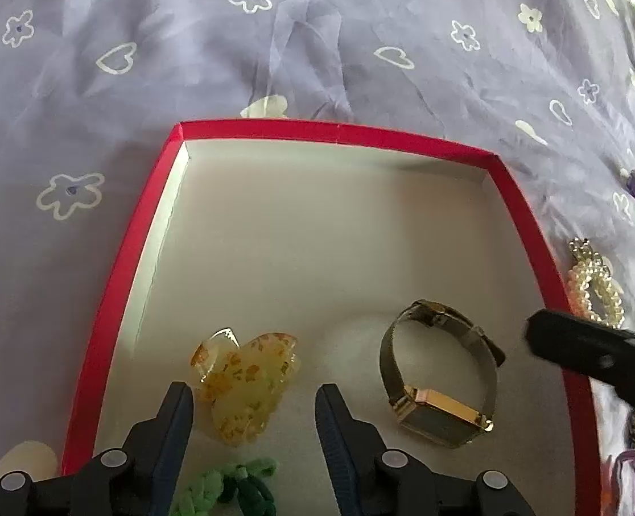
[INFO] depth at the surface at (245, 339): 141 millimeters.
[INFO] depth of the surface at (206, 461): 108 millimeters.
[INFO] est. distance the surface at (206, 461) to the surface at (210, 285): 78 millimeters.
